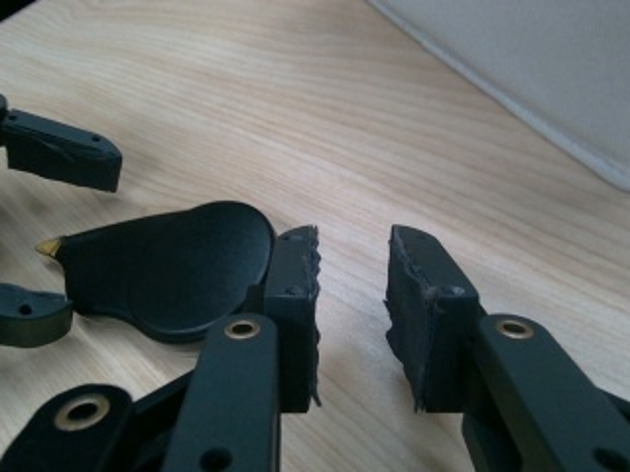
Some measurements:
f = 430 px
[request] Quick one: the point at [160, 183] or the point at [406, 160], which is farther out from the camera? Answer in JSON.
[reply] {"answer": "point at [160, 183]"}
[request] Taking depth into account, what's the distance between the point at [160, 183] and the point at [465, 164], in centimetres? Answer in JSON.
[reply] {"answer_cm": 12.2}
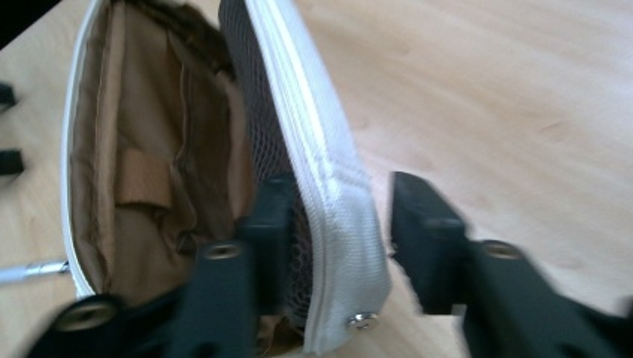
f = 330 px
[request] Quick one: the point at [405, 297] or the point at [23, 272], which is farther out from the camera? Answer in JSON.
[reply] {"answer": "point at [23, 272]"}
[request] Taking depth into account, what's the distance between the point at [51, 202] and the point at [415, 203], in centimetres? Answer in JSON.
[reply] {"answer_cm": 29.8}
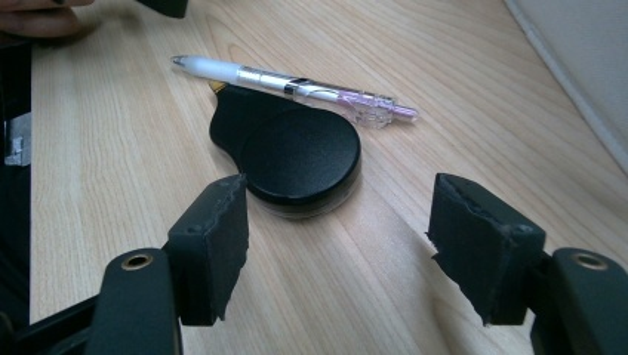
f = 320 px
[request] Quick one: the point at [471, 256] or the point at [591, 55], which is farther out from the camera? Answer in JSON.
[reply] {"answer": "point at [591, 55]"}
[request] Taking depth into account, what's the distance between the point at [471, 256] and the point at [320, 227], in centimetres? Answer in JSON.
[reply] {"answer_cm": 6.2}
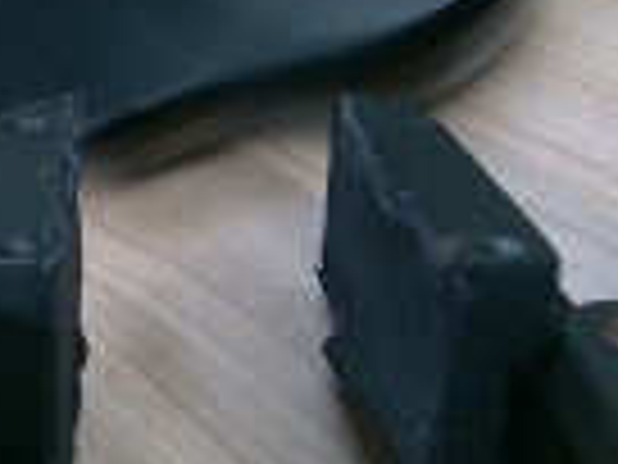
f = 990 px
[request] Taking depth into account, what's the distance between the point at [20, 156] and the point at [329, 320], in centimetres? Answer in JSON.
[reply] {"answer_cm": 4.4}
